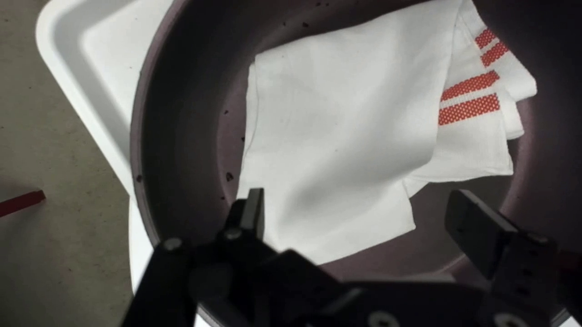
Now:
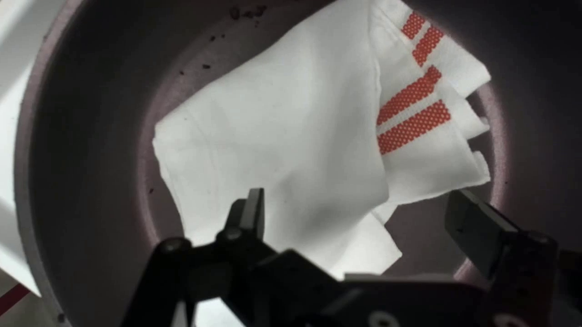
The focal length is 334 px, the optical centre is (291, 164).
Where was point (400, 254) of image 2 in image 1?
[414, 227]
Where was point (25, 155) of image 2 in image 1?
[156, 41]
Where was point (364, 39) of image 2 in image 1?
[448, 32]
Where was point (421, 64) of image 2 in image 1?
[485, 66]
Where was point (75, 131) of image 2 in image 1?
[192, 40]
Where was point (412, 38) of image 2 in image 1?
[481, 48]
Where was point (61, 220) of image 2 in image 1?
[158, 104]
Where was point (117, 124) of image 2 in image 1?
[220, 47]
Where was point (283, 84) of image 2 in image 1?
[366, 54]
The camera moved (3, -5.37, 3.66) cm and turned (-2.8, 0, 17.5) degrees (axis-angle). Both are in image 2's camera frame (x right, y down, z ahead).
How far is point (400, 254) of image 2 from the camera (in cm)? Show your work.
Same point in image 1: (414, 227)
Lens distortion: small
With the camera's turn undone = (414, 227) rotated by (2.8, 0, -17.5) degrees = (424, 171)
Disparity in y = 171 - 254 = -83 px
Pixels from centre = 171 - 164 = 7 px
Depth = (focal length × move down - pixels from centre × move ahead) / disparity = (334 × (-5.37) - 7 × 3.66) / (-83) = (-1793.58 - 25.62) / (-83) = -1819.2 / (-83) = 21.9 cm
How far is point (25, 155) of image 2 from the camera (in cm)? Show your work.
Same point in image 1: (156, 41)
Lens distortion: small
With the camera's turn undone = (156, 41) rotated by (2.8, 0, -17.5) degrees = (120, 70)
Disparity in x = 120 - 25 = 95 px
Pixels from centre = 120 - 291 = -171 px
Depth = (focal length × move right - pixels from centre × move ahead) / disparity = (334 × 3 - (-171) × 3.66) / 95 = (1002 - (-625.86)) / 95 = 1627.86 / 95 = 17.1 cm
